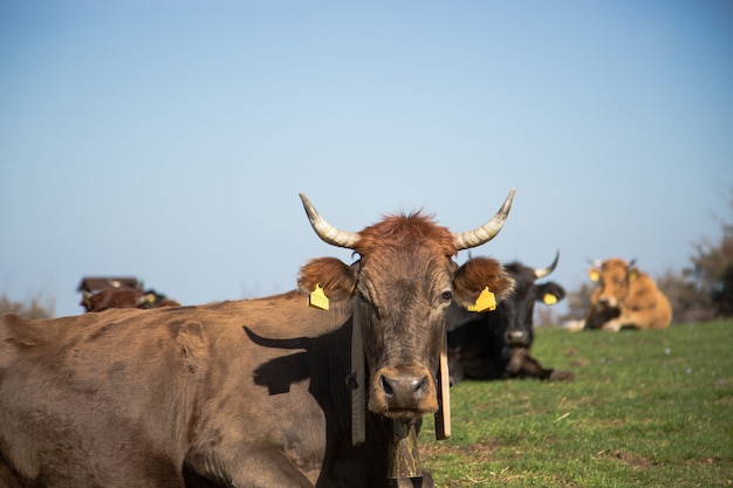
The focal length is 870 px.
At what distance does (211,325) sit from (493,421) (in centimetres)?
423

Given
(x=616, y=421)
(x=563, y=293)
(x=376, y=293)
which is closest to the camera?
(x=376, y=293)

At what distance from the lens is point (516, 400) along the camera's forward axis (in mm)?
11492

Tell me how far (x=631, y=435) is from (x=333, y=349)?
421 cm

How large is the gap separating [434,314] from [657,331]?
1749 cm

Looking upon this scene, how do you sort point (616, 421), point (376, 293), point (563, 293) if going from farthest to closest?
1. point (563, 293)
2. point (616, 421)
3. point (376, 293)

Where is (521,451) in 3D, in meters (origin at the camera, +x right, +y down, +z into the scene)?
(1.49, 1.99, 8.39)

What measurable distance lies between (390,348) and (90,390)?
7.92 feet

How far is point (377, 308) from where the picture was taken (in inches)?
222

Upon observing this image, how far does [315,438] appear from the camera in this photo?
232 inches

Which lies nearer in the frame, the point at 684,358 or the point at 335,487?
the point at 335,487

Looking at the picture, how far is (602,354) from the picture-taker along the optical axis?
17.0 m

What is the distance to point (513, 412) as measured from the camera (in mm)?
10547

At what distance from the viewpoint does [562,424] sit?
9578 millimetres

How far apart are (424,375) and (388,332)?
389 mm

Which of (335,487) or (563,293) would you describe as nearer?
(335,487)

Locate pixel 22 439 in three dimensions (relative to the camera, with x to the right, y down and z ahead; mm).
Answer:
(-2476, 1409, 6301)

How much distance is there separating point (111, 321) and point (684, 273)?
31378 mm

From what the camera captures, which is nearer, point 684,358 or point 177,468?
point 177,468

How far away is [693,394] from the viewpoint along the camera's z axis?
11234mm

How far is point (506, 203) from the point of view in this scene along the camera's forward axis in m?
6.09

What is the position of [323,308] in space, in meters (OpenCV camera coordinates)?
(-0.29, 0.43, 5.90)

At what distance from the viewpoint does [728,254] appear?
108 ft
